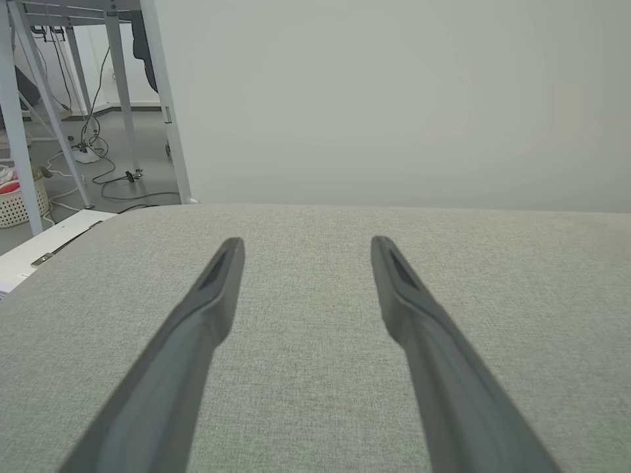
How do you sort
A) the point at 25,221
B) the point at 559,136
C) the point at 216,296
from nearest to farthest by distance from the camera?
the point at 216,296 < the point at 559,136 < the point at 25,221

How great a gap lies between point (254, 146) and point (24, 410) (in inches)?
22.26

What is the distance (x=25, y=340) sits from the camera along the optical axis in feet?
0.843

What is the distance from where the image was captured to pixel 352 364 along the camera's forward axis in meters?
0.241

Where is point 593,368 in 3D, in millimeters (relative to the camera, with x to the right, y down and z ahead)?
(203, 96, 241)

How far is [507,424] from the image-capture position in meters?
0.059

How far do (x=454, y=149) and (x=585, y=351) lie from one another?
473 mm

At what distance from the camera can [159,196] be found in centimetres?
134.3

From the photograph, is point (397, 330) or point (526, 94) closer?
point (397, 330)

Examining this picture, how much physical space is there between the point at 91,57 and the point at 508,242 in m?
2.995

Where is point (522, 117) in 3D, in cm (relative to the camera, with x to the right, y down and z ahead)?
(38.2, -22.1, 59.8)

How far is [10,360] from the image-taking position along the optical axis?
0.239m

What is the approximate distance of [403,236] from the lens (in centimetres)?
38.8

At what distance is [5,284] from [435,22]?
3.150 feet

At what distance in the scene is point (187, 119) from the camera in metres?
0.647

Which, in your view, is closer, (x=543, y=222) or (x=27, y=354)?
(x=27, y=354)

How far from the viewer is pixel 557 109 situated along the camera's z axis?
1.920 feet

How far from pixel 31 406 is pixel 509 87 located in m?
0.760

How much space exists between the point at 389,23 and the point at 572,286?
1.567ft

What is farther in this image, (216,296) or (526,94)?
(526,94)

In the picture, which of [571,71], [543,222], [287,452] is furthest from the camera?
[571,71]

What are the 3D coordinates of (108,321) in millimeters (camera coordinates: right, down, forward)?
(-185, 76, 273)

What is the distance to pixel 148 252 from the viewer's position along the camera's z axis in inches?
14.28
